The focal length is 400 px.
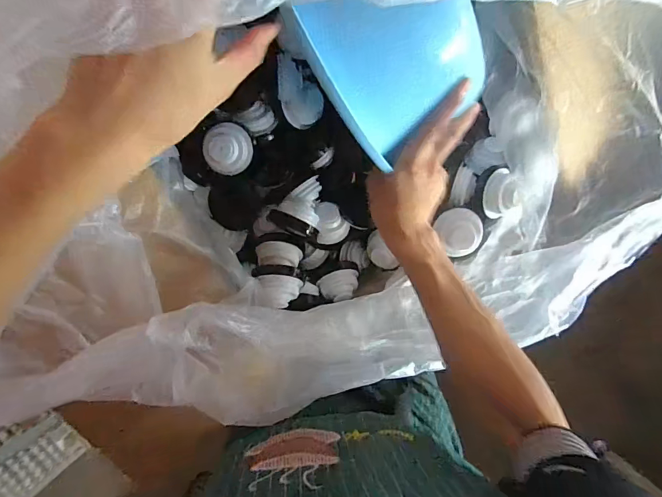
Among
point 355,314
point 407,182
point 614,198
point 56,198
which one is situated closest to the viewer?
point 56,198

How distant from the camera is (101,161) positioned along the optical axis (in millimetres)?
217

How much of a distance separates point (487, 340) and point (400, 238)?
5.26 inches

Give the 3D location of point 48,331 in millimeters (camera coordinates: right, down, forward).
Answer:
(-239, 70, 338)

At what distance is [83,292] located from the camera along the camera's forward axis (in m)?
0.39

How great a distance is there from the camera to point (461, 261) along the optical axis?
1.904 feet

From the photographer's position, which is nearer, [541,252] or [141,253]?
[141,253]

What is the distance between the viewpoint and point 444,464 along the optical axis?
324 millimetres

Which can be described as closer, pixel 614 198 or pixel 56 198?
pixel 56 198

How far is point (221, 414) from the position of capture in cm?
36.9

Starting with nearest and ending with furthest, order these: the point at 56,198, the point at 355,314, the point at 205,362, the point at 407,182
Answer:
the point at 56,198, the point at 205,362, the point at 407,182, the point at 355,314

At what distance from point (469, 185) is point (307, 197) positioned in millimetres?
242

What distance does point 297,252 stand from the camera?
0.62 meters

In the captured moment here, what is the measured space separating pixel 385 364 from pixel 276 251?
26.2cm

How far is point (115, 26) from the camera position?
0.521ft

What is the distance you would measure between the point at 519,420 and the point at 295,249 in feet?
1.24

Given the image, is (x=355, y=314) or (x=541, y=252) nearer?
(x=355, y=314)

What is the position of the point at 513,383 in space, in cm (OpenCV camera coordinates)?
(16.0, 11.9, 35.0)

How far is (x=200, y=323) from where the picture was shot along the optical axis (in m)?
0.35

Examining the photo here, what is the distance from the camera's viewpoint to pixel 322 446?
34.4 centimetres

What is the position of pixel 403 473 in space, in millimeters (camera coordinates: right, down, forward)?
(53, 163, 290)

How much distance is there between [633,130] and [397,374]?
434mm

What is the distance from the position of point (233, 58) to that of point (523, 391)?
1.134ft
